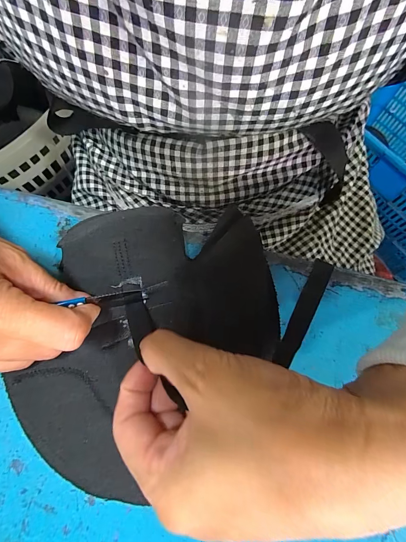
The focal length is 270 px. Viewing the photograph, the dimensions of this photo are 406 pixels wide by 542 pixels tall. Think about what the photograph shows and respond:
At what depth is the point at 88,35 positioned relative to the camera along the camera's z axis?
133mm

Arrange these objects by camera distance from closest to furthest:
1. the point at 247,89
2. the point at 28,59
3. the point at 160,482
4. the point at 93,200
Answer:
the point at 160,482, the point at 247,89, the point at 28,59, the point at 93,200

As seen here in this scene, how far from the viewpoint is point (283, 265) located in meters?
0.21

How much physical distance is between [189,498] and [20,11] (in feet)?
0.79

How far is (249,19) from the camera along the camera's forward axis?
109 mm

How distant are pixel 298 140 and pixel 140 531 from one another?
296mm

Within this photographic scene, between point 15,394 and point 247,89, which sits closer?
point 247,89

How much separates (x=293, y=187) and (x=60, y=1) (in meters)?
0.24

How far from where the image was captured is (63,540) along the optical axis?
0.519ft

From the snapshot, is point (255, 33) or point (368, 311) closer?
point (255, 33)

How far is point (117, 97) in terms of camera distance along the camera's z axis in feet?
0.53

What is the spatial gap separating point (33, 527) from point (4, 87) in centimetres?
72.6

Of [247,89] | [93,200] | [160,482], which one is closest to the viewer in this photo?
[160,482]

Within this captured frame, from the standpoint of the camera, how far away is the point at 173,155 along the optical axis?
0.766 ft

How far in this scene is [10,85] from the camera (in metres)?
0.53

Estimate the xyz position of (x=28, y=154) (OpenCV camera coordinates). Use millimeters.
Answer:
(-269, -181, 388)

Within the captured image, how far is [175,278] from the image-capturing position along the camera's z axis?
19.3 centimetres

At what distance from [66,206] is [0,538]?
0.21m

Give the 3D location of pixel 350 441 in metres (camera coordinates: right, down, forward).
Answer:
(0.043, 0.050, 0.088)

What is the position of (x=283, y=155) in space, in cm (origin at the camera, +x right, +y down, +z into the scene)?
(7.0, -10.3, 23.7)

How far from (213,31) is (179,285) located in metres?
0.14

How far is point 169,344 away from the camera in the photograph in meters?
0.13

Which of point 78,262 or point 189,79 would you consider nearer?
point 189,79
